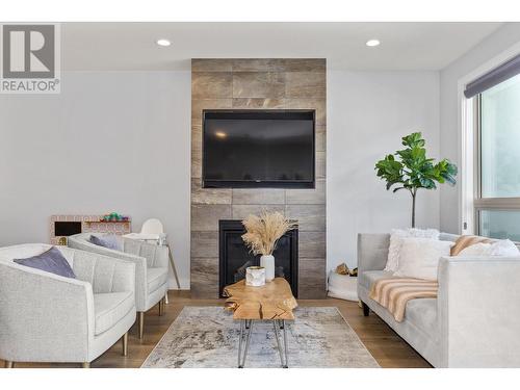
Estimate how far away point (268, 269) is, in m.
3.059
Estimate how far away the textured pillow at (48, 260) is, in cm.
238.7
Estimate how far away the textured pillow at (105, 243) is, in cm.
335.1
